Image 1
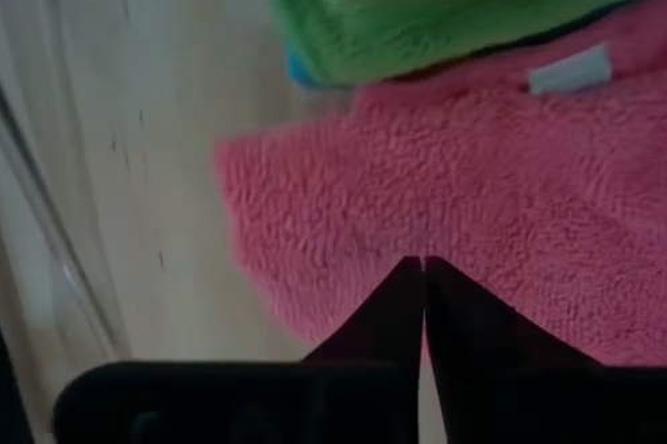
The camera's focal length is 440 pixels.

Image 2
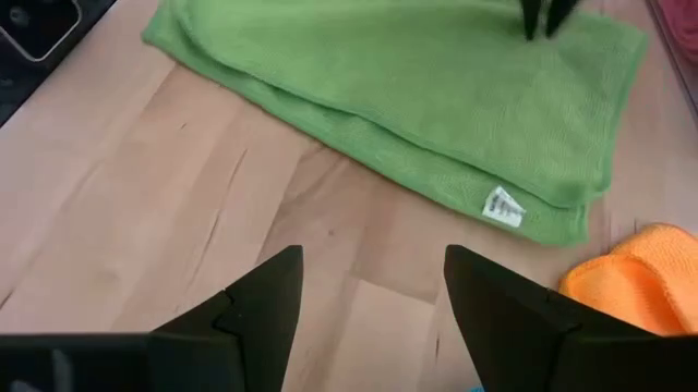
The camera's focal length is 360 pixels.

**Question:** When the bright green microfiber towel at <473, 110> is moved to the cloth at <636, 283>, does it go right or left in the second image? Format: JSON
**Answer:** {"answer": "right"}

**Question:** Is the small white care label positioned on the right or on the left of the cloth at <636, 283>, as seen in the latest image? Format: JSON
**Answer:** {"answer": "left"}

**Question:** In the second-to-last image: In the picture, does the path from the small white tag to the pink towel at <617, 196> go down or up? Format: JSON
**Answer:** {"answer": "down"}

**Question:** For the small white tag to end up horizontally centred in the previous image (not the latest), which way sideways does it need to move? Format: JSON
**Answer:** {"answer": "left"}

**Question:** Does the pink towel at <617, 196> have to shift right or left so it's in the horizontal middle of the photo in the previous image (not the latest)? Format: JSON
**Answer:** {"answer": "left"}

